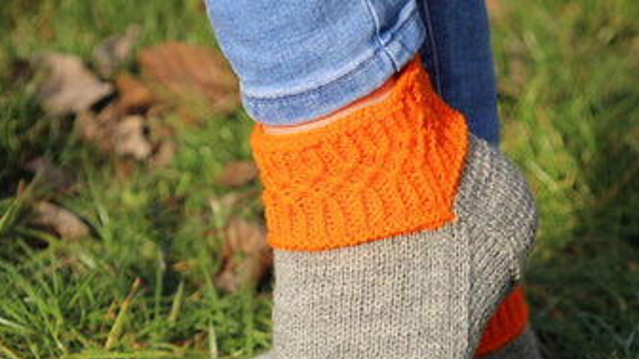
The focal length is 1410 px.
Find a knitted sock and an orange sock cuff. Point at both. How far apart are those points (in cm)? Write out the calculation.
Knitted sock: at (377, 316), depth: about 72.5 cm
Orange sock cuff: at (364, 171), depth: about 70.4 cm
Offset across the image: about 7.2 cm
Depth offset = 72.5 - 70.4 = 2.1 cm
Distance = sqrt(offset across the image^2 + depth offset^2) = sqrt(7.2^2 + 2.1^2) = 7.5 cm
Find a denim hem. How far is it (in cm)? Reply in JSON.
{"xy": [343, 82], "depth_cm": 67.3}
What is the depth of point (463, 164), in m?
0.738
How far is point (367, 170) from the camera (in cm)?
70.4
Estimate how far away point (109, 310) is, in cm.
91.3
